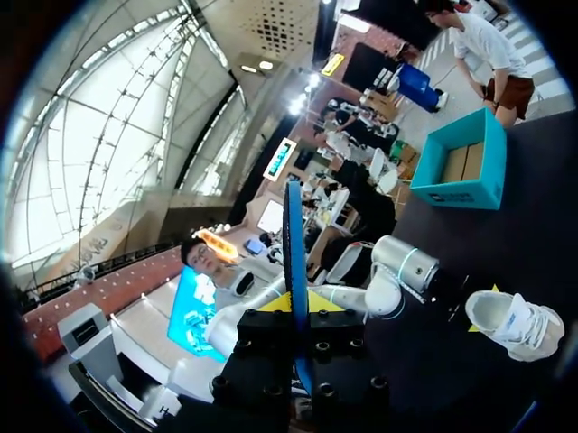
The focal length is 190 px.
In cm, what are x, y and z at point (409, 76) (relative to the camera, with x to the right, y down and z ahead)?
(164.2, -222.0, 189.5)

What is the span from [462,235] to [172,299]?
3.676 metres

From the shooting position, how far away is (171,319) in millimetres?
1276

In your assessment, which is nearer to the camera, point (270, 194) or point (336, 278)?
point (336, 278)

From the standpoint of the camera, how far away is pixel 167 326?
6.377 feet

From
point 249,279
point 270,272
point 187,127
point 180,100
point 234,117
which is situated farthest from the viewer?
point 234,117

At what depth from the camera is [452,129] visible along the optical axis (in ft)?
1.641

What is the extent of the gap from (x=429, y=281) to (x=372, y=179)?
1.903m

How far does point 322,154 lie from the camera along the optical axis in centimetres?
634.6

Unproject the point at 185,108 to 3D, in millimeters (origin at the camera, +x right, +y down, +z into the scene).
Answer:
(-2893, -2827, 3465)

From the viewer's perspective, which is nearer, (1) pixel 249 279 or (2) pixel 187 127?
(1) pixel 249 279

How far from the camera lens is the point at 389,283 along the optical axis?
0.432 m

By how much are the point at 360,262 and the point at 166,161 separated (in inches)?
193.42

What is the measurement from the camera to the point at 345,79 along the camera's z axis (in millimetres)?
4677

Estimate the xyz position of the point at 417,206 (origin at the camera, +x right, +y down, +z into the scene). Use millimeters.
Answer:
(551, -75, 782)

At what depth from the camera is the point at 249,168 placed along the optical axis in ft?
22.950

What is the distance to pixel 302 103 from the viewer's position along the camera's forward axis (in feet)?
19.284

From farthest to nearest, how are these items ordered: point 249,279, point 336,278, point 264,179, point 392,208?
1. point 264,179
2. point 392,208
3. point 336,278
4. point 249,279

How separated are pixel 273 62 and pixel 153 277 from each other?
21.916 ft

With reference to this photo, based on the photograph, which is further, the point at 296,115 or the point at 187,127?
the point at 296,115

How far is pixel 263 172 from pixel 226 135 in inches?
82.27

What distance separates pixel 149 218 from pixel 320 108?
6.332 m

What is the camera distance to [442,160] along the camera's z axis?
65.2 cm
